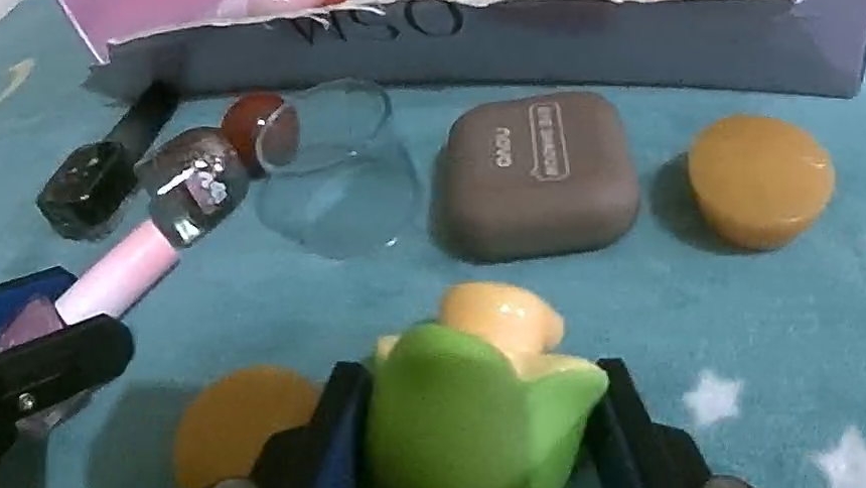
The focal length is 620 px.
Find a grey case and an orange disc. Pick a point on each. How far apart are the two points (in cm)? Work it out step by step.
Grey case: pixel (536, 177), depth ≈ 14.9 cm
Orange disc: pixel (762, 167), depth ≈ 13.9 cm
Offset in the image plane ≈ 5.5 cm
Depth offset = 14.9 - 13.9 = 1.0 cm
Straight-line distance = √(offset in the image plane² + depth offset²) = √(5.5² + 1.0²) = 5.6 cm
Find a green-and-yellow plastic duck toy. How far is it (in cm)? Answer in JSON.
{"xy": [480, 435], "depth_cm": 9.4}
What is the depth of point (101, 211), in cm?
19.4
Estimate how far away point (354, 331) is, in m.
0.150
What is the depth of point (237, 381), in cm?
12.7
